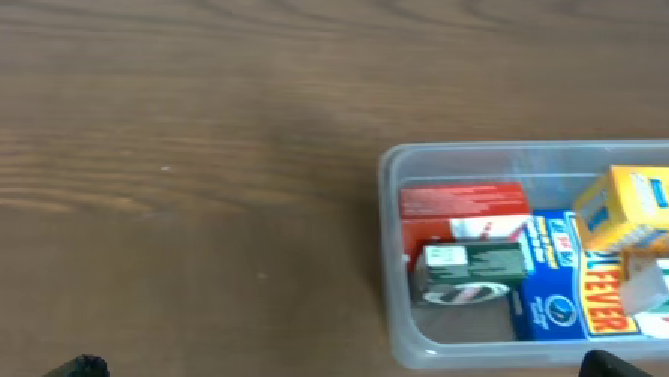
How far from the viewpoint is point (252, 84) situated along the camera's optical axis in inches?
17.94

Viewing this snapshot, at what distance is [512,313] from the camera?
13.70 inches

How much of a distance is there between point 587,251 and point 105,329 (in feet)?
1.147

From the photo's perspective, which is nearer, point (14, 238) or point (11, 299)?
point (11, 299)

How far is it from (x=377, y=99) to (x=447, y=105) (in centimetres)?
6.6

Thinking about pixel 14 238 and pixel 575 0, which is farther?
pixel 575 0

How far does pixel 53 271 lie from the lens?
14.07 inches

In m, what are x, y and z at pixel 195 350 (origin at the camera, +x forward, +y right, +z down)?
(0.334, -0.097, 0.113)

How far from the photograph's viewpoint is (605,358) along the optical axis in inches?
3.40

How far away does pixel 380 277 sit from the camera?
368 mm

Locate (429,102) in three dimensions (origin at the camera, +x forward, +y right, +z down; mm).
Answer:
(456, 88, -79)

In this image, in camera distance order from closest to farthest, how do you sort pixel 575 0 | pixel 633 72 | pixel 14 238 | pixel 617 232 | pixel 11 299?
1. pixel 617 232
2. pixel 11 299
3. pixel 14 238
4. pixel 633 72
5. pixel 575 0

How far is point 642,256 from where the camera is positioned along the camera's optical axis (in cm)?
35.3

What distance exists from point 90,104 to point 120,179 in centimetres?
8.8

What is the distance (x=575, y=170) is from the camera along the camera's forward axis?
13.29 inches

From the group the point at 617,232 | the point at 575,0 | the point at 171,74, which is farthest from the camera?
the point at 575,0

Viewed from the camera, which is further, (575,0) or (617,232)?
(575,0)

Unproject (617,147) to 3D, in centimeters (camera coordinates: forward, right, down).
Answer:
(31.9, 18.5, -2.6)

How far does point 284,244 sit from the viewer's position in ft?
1.239

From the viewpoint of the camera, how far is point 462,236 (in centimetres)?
32.1

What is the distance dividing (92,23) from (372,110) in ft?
0.960

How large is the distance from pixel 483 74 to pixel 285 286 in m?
0.282

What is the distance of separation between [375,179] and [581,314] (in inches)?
7.21
